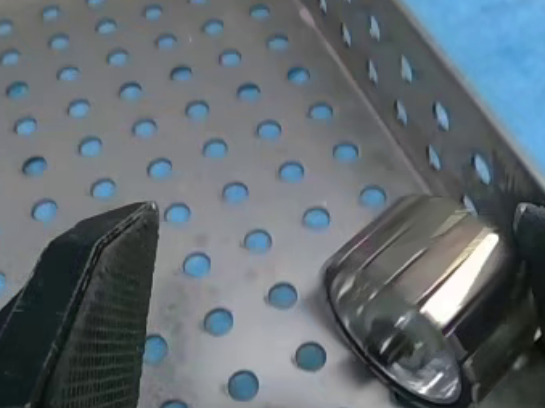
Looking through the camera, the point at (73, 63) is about 6.9 inches away.
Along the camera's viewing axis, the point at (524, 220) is 3.9 inches out.
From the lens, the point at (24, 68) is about 6.9 inches away.
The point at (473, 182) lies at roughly 5.1 inches from the camera.
